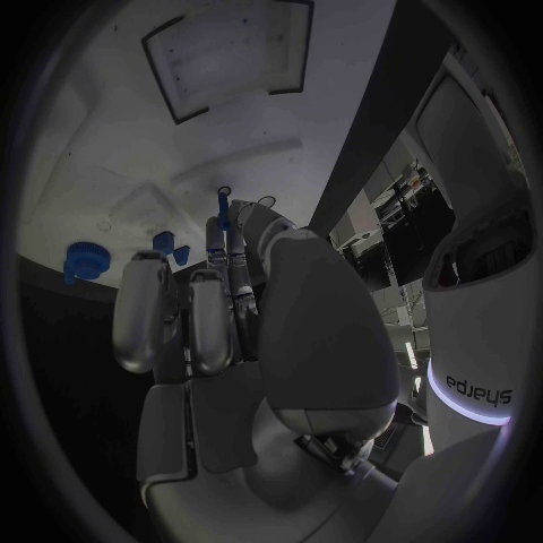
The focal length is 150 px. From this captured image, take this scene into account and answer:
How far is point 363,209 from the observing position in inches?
52.05

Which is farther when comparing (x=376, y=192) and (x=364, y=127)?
(x=376, y=192)

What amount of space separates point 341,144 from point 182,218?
0.169m

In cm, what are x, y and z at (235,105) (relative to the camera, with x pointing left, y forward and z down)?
(2.0, 7.0, -8.0)

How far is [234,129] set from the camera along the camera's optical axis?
84mm

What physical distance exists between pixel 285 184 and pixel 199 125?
95mm

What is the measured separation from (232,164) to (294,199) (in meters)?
0.100

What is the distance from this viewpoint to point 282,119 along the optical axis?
8.6 centimetres

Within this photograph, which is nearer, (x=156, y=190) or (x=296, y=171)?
(x=156, y=190)

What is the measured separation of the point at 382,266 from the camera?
1.264 metres

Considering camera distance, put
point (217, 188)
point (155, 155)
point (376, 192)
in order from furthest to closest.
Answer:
point (376, 192), point (217, 188), point (155, 155)

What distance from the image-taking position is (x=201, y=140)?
0.271 ft

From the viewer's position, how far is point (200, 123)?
0.072m

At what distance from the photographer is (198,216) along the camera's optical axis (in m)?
0.142

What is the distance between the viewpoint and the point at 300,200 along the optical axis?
19.0cm

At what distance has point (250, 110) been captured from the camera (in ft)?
0.247

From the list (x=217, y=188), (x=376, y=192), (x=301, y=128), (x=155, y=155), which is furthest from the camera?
(x=376, y=192)

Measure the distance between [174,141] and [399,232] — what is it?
118.2 cm

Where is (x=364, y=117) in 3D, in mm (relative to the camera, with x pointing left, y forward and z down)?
(-86, 92, -110)

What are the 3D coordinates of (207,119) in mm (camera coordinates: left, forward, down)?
(37, 71, -75)

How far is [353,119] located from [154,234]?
21.3 centimetres

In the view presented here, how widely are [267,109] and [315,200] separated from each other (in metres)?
0.140
